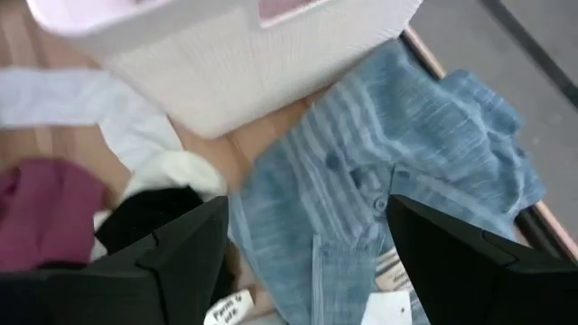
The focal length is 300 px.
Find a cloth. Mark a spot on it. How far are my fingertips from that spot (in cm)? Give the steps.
Where the fingertips would meet: pixel (317, 213), depth ≈ 10.9 cm
Cloth: pixel (406, 134), depth ≈ 28.5 cm
Forward = object depth − fingertip depth = 28.5 − 10.9 = 17.6 cm
Right of the fingertips ≈ 10.4 cm
Down from the fingertips ≈ -4.6 cm
Total distance = √(forward² + right² + down²) = √(17.6² + 10.4² + (-4.6)²) = 21.0 cm
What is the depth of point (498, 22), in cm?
150.8
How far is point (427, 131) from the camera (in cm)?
28.1
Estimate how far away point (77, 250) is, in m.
0.30
